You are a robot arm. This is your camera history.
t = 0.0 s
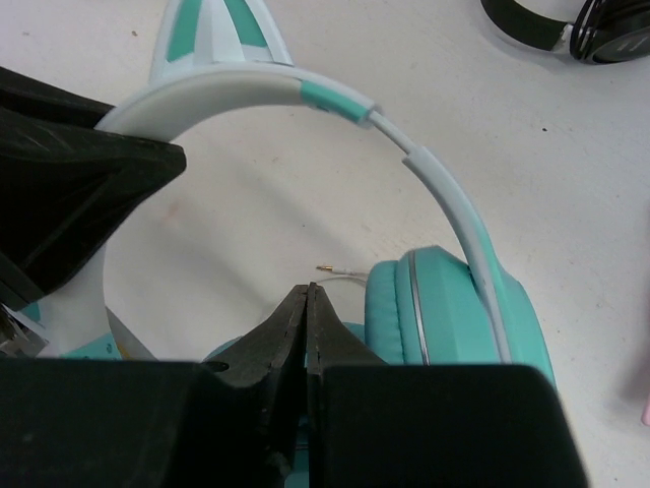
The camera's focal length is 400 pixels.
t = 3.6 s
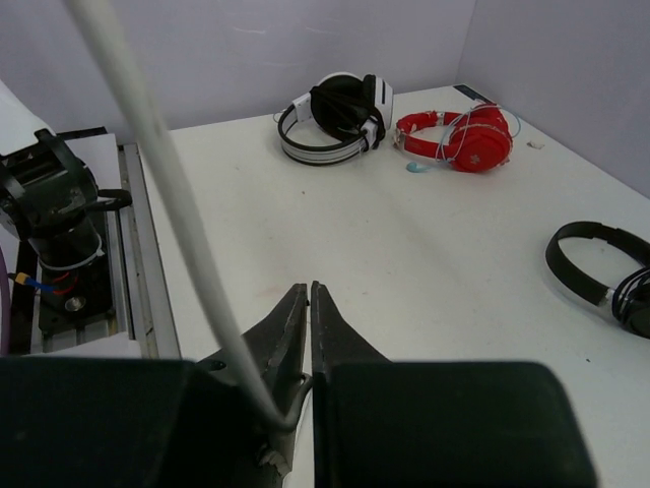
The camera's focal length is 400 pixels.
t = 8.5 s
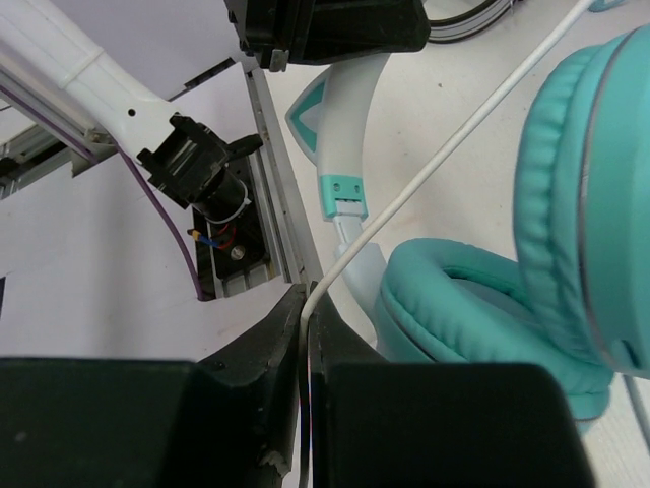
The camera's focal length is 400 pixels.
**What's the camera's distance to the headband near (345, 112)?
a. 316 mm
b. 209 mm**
b

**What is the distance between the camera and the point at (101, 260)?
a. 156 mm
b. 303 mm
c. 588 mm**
c

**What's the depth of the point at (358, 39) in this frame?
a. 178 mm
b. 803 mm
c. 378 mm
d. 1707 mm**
a

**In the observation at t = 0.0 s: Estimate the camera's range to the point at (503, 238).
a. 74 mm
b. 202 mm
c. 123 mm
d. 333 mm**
d

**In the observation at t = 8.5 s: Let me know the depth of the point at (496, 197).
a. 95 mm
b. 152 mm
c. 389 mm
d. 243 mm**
c

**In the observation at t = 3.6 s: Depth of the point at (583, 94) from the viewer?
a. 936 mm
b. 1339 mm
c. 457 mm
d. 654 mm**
d

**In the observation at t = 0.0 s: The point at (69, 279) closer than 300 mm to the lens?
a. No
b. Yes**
b

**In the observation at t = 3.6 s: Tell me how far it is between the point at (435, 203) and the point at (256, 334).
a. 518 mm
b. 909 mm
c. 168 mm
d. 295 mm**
a

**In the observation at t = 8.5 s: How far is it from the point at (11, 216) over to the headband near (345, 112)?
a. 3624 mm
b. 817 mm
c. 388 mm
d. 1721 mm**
b

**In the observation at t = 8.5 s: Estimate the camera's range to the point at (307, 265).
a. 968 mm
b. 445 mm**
b

